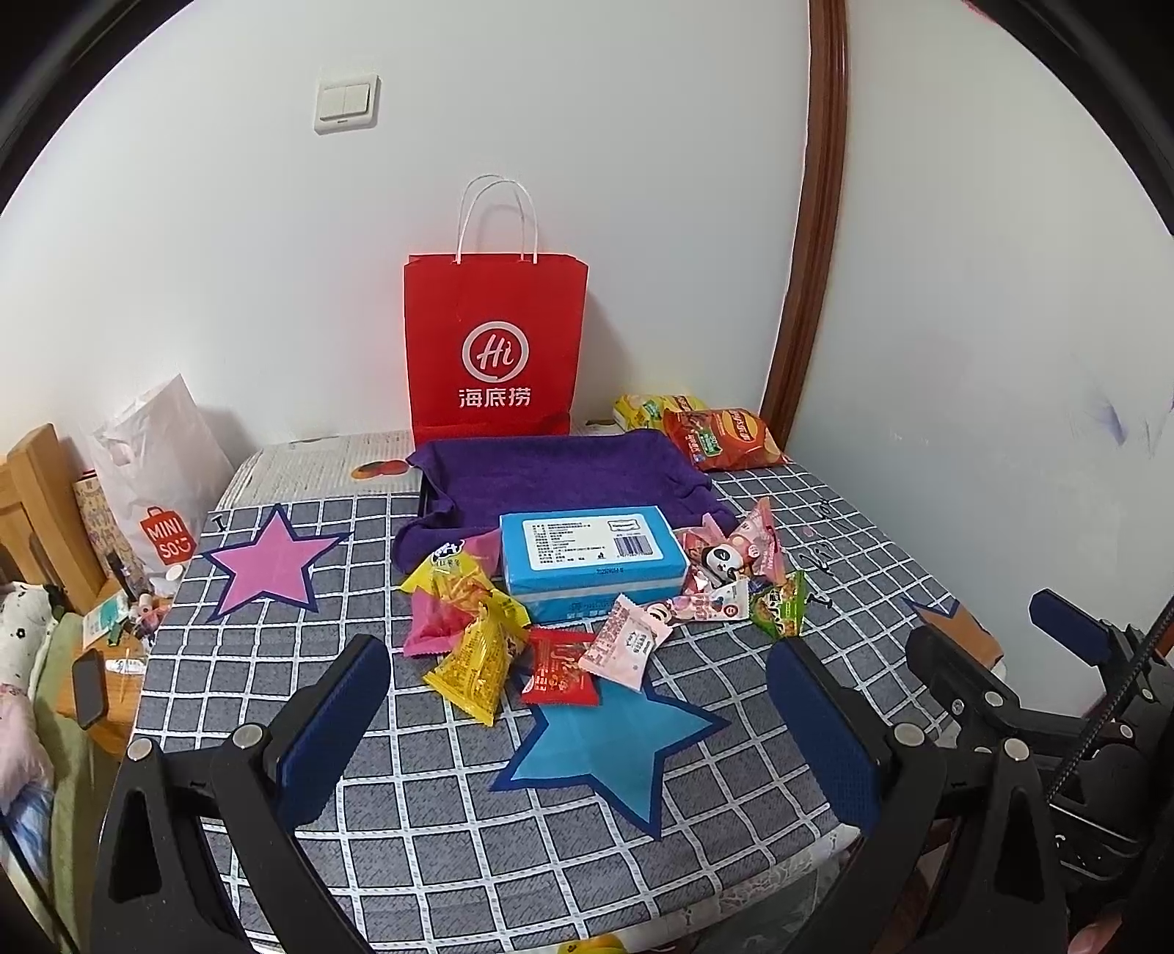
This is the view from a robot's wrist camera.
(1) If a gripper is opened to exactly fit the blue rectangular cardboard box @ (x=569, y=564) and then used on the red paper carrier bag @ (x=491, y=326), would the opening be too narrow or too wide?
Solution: too narrow
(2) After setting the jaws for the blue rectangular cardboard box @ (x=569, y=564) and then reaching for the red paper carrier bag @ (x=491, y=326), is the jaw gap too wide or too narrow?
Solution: too narrow
